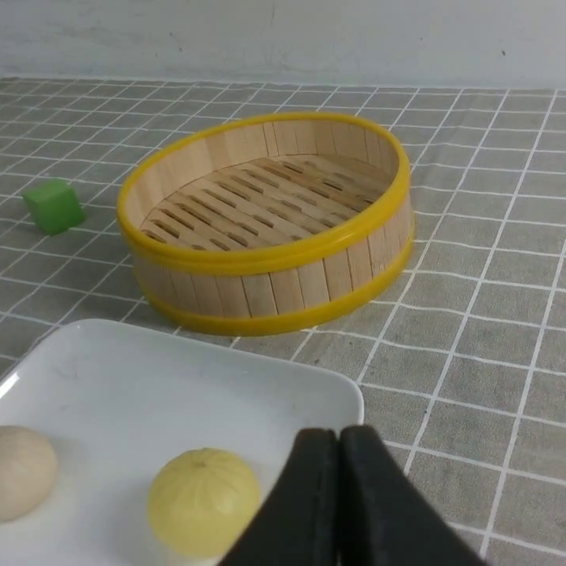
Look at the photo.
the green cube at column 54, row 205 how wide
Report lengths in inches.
Around 1.7 in
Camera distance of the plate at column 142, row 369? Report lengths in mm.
Around 470 mm
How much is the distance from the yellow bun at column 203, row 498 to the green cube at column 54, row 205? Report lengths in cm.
Around 38.5 cm
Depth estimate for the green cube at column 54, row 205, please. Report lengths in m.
Around 0.631 m
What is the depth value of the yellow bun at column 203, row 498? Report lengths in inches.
Around 13.2 in
